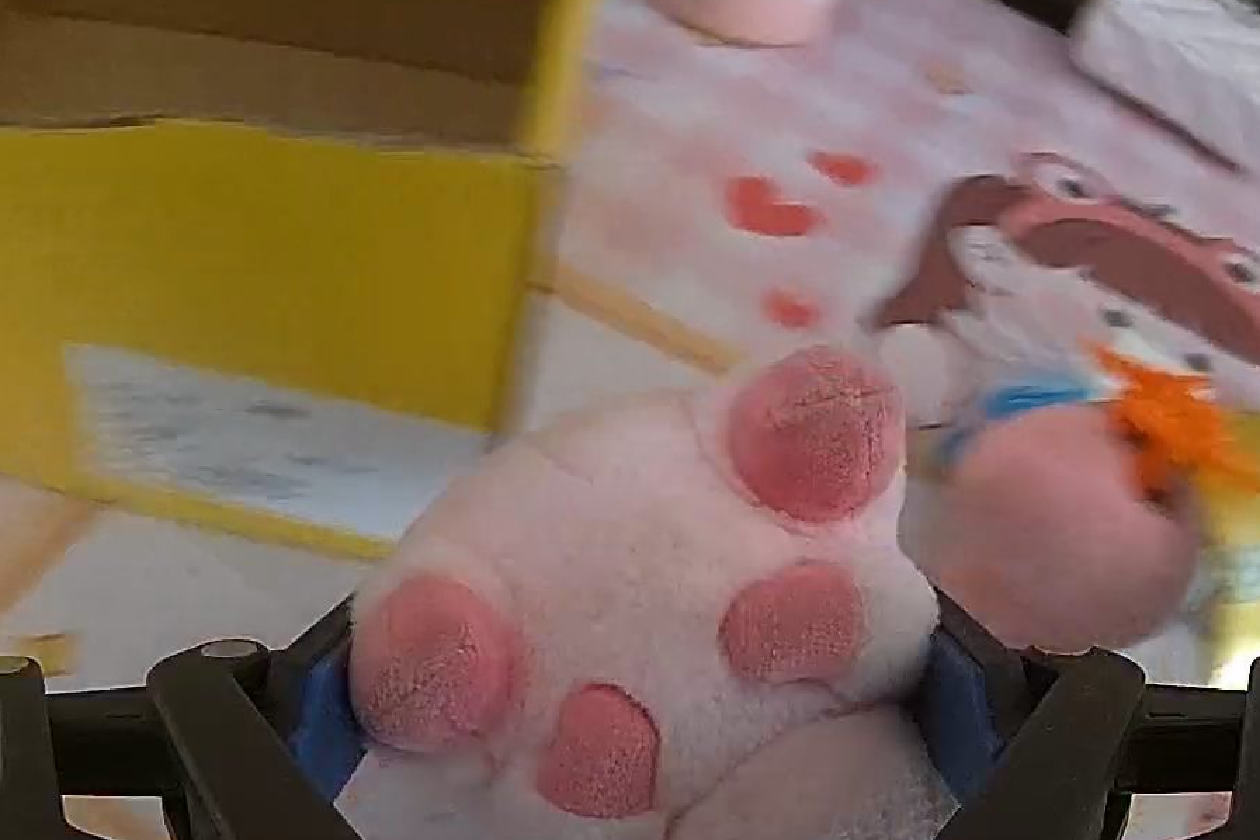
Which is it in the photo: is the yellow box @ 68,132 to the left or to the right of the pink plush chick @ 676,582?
left
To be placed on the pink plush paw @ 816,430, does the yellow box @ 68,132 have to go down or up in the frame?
down
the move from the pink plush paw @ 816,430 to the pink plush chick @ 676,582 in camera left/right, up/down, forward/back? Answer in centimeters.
1.6 left; 1.6 down; 0.5 back
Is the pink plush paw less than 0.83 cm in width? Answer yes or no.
no
